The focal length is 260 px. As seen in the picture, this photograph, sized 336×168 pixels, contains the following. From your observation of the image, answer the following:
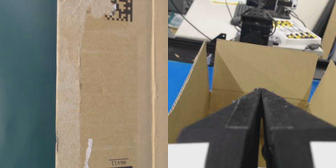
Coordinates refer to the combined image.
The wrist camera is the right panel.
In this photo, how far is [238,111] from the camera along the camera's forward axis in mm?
116

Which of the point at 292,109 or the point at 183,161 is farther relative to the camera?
the point at 292,109

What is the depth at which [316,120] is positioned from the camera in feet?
0.336

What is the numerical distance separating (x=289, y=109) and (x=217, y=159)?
0.154 ft

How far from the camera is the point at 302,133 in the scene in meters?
0.090

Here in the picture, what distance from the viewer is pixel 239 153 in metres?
0.079

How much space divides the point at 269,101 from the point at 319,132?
0.044m

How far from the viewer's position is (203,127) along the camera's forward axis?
0.099 metres

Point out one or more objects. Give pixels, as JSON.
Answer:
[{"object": "box", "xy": [264, 71]}]

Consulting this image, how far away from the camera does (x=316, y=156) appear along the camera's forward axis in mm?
78

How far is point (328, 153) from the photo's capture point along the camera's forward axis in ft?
0.259

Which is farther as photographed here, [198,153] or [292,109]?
[292,109]

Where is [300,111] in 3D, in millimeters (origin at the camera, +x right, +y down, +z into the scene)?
(21, 12, 113)

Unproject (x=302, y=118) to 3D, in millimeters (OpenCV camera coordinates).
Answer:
(20, 14, 105)

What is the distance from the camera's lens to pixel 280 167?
7.5cm

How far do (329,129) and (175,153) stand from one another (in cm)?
5.2
